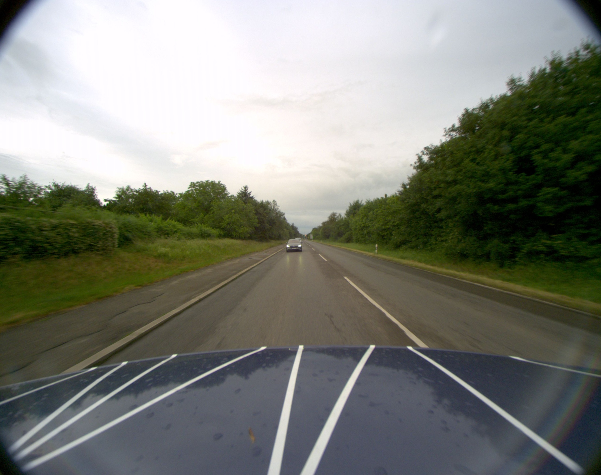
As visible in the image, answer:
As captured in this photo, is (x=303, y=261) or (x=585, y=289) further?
(x=303, y=261)

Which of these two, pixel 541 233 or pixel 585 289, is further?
pixel 541 233

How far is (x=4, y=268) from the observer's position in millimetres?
5981

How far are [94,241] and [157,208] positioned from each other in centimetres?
2044

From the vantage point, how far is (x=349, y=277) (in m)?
8.96

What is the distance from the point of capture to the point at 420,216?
60.5 ft

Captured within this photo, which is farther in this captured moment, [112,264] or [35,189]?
[35,189]

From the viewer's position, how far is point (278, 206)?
7181 centimetres

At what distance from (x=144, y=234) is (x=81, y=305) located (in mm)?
11072

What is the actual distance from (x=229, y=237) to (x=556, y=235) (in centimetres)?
3092

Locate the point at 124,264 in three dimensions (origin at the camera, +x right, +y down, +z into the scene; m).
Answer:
(-8.15, 1.12, 9.68)

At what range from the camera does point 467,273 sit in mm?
10794

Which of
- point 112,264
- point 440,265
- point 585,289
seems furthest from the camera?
point 440,265

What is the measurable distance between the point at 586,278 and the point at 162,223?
24513mm

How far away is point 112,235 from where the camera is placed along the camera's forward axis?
9.83 metres

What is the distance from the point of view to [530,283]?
26.5ft

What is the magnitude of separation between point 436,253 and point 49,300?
19.7m

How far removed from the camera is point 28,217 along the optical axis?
23.4 feet

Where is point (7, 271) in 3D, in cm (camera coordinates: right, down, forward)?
(-834, 90, 599)

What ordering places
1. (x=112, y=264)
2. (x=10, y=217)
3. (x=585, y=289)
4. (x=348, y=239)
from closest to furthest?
(x=10, y=217) < (x=585, y=289) < (x=112, y=264) < (x=348, y=239)

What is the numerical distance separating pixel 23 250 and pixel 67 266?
125 centimetres

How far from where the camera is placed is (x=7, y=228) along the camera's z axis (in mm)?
6167

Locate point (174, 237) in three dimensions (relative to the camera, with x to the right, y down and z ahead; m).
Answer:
(-10.69, -0.23, 17.80)
